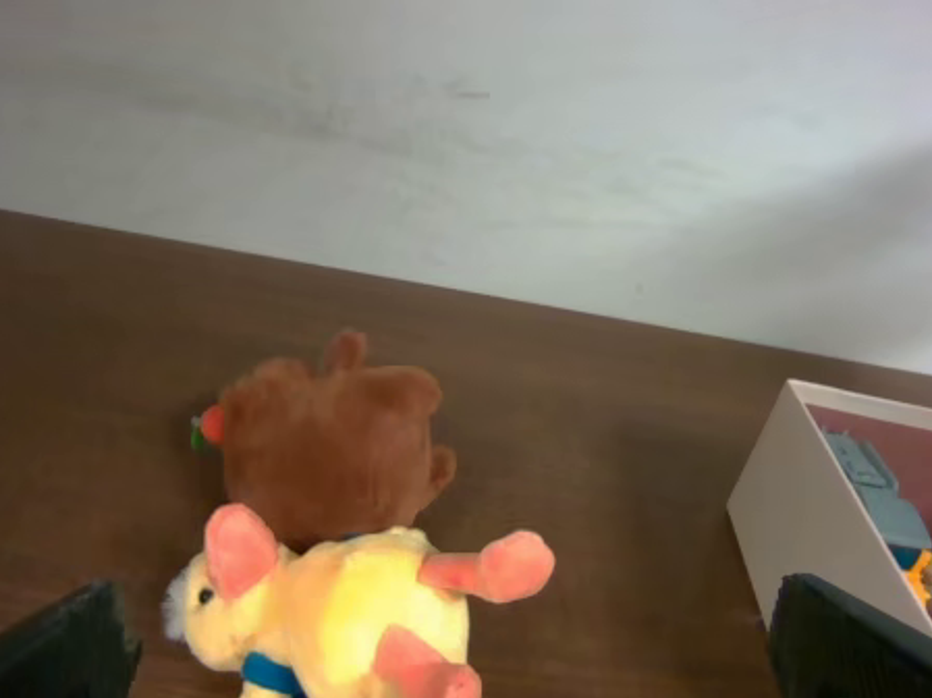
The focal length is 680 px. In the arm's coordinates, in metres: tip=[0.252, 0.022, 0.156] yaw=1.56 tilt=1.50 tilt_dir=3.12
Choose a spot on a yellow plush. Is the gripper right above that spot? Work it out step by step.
Yellow plush: pixel (339, 624)
Going straight down, the gripper lands: below the picture
Gap right in the picture ≈ -0.020 m
Gap up in the picture ≈ 0.083 m
Picture right, in the arm's axes = (cos(yaw), sin(yaw)) = (cos(1.56), sin(1.56)) = (0.011, 1.000)
Picture up, in the arm's axes = (-sin(yaw), cos(yaw)) = (-1.000, 0.011)
Move = gap right * picture right + gap up * picture up = -0.020 * (0.011, 1.000) + 0.083 * (-1.000, 0.011) = (-0.083, -0.019) m
Goal = tip + move = (0.252, 0.022) + (-0.083, -0.019) = (0.169, 0.003) m
Distance to move = sqrt((-0.083)^2 + (-0.019)^2) = 0.085 m
Lined up (within 0.02 m)? 0.085 >= 0.02, so no
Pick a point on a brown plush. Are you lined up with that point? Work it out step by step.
Brown plush: pixel (339, 470)
Going straight down, the gripper lands: below the picture
Gap right in the picture ≈ -0.032 m
Gap up in the picture ≈ 0.165 m
Picture right, in the arm's axes = (cos(yaw), sin(yaw)) = (cos(1.56), sin(1.56)) = (0.011, 1.000)
Picture up, in the arm's axes = (-sin(yaw), cos(yaw)) = (-1.000, 0.011)
Move = gap right * picture right + gap up * picture up = -0.032 * (0.011, 1.000) + 0.165 * (-1.000, 0.011) = (-0.165, -0.030) m
Goal = tip + move = (0.252, 0.022) + (-0.165, -0.030) = (0.087, -0.008) m
Distance to move = sqrt((-0.165)^2 + (-0.030)^2) = 0.168 m
Lined up (within 0.02 m)? 0.168 >= 0.02, so no
